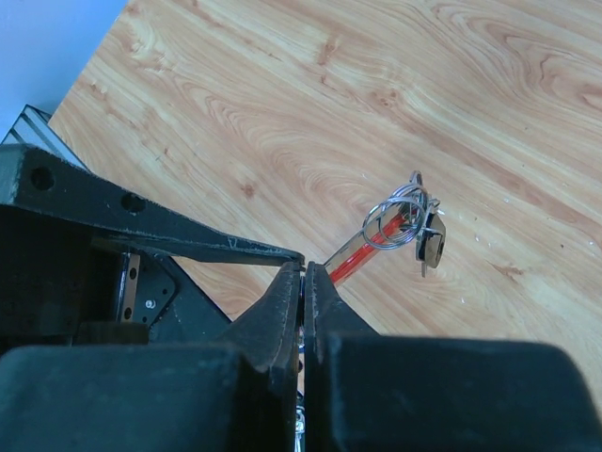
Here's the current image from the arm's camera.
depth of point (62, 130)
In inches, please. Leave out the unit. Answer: 22.3
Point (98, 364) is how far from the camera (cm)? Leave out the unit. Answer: 3.4
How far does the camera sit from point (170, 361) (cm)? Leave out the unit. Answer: 3.4
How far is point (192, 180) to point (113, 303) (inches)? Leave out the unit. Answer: 11.3
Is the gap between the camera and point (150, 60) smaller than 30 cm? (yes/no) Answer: No
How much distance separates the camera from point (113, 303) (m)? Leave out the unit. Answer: 0.196
